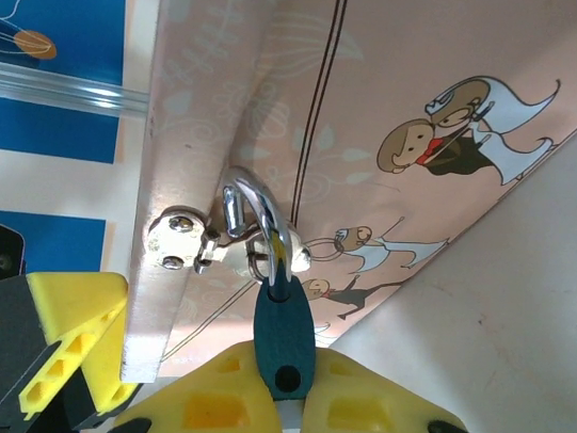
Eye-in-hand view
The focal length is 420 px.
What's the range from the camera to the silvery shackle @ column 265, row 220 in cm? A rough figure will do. 8
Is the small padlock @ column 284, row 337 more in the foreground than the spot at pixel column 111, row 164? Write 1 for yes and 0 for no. 1
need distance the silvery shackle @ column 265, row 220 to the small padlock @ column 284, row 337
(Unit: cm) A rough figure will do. 2
